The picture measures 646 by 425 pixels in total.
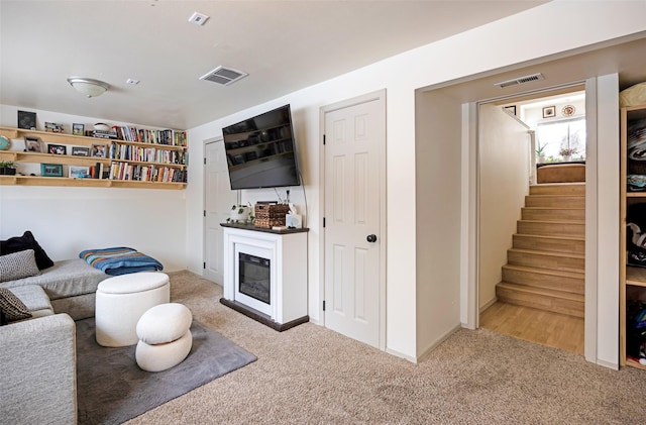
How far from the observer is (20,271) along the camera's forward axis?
2.93 meters

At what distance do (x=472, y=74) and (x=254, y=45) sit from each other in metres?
1.54

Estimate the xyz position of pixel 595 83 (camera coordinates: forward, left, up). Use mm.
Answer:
(2295, -1964, 933)

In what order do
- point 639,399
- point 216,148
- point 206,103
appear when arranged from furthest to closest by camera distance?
point 216,148, point 206,103, point 639,399

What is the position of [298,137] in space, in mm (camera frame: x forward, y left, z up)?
(3326, 259, 782)

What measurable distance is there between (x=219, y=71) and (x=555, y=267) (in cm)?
429

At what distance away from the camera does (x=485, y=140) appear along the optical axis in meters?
3.45

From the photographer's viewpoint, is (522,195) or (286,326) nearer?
(286,326)

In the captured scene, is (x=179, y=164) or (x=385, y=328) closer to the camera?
(x=385, y=328)

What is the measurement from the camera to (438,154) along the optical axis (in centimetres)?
268

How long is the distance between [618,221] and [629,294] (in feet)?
2.48

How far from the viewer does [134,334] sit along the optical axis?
2.67 metres

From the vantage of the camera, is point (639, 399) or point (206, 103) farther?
point (206, 103)

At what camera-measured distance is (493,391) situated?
2020mm

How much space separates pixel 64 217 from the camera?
418cm

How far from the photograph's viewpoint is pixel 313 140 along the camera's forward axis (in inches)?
124

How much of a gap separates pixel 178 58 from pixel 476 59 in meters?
2.21

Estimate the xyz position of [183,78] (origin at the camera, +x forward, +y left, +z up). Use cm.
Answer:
(294, 129, 124)

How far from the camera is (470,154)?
118 inches

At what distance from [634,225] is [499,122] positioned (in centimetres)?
190

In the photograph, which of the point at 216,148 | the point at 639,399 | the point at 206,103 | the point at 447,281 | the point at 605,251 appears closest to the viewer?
the point at 639,399

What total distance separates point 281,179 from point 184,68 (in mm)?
1268

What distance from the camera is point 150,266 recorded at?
350cm
